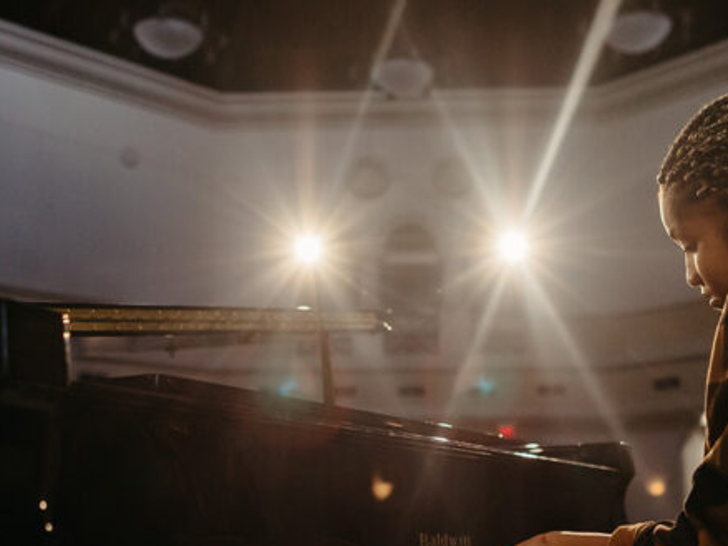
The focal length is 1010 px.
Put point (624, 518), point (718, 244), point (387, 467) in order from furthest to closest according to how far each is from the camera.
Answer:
1. point (624, 518)
2. point (387, 467)
3. point (718, 244)

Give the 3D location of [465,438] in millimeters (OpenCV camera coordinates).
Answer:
(254, 417, 2515)

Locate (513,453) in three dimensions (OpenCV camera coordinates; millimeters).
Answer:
(364, 441, 2433)

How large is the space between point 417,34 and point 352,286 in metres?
3.60

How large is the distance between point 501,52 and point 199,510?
41.6 feet

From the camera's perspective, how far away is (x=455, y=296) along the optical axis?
559 inches

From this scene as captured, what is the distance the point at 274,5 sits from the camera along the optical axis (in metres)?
12.9

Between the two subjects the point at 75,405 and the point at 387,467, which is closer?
the point at 75,405

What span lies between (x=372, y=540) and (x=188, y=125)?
42.9 ft

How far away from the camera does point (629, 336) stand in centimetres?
1350

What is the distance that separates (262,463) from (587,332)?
1244 centimetres

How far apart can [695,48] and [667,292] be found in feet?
10.6

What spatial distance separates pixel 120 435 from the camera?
1675mm

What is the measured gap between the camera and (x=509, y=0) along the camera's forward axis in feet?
41.6

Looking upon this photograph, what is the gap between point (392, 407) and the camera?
1389 cm

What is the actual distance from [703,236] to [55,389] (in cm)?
99

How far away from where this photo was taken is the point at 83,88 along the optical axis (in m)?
13.8

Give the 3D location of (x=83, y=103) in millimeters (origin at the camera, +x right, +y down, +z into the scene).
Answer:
(-3695, -2223, 13714)

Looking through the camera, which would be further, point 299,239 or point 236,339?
point 299,239

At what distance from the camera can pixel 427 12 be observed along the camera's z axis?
12954 millimetres

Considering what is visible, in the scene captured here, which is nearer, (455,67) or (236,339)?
(236,339)

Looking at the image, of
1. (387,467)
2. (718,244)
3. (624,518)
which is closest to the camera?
(718,244)

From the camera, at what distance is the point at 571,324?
13.9 meters
